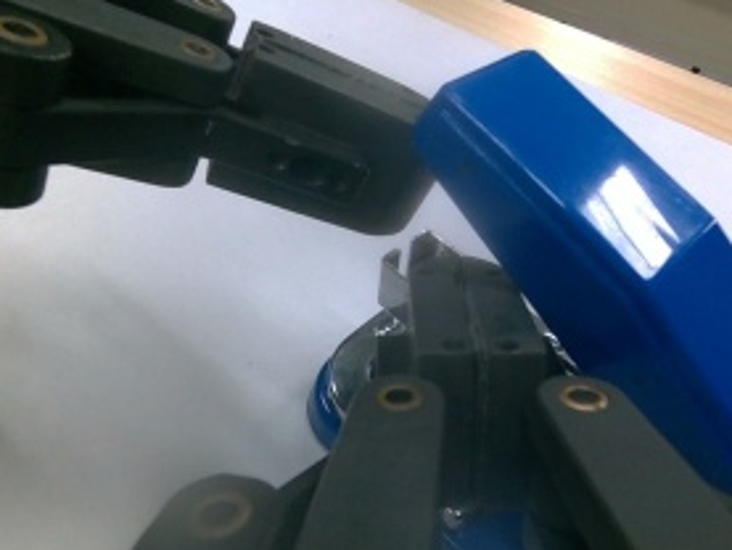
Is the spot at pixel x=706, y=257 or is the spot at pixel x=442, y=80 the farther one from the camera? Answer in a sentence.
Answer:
That would be the spot at pixel x=442, y=80.
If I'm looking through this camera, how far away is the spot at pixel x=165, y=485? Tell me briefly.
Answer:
Approximately 12.9 cm.
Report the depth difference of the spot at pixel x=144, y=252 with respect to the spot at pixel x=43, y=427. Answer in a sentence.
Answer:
It's 4.0 cm deeper.
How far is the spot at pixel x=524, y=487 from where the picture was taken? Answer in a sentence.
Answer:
That's 6.9 cm.
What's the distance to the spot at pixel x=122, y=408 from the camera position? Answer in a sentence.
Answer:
It's about 14.2 cm away.
